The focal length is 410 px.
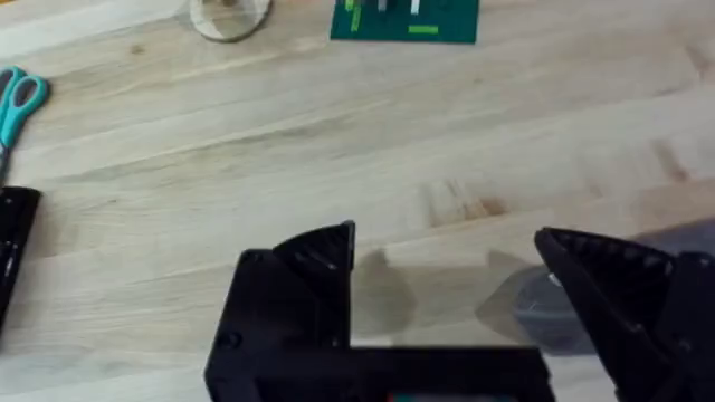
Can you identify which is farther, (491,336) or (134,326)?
(134,326)

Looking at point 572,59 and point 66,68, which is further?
point 66,68

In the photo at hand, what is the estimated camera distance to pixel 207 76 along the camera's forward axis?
480 millimetres

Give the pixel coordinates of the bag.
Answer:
(626, 278)

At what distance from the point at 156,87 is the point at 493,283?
0.436m

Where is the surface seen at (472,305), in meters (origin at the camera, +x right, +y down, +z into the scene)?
(0.109, 0.092, 0.375)

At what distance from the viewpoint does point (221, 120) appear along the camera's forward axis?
0.462 m

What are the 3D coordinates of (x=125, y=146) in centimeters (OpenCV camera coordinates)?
(-26.6, -6.8, 47.3)

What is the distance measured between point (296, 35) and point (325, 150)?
0.150 metres

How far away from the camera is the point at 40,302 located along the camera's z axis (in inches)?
17.34

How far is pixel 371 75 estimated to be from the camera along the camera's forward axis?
447 millimetres

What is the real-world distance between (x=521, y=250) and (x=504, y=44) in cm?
22.0

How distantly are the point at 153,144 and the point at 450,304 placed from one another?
37.0 centimetres

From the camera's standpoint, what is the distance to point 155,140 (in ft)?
1.538

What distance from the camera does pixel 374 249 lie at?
0.399 m

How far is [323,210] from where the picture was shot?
0.417 metres

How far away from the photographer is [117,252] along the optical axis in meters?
0.441

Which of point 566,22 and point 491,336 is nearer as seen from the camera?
point 491,336
